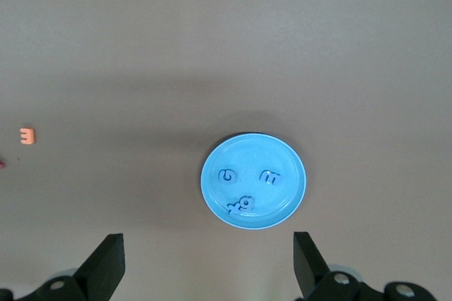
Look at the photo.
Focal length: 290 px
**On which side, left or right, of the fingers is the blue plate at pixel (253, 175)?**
Right.

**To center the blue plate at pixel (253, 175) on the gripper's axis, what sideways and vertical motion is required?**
6 cm right and 7 cm down.

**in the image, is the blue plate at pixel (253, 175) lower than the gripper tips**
No.

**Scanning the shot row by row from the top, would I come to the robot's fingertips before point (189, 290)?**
Yes.

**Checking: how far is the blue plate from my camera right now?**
56 cm.

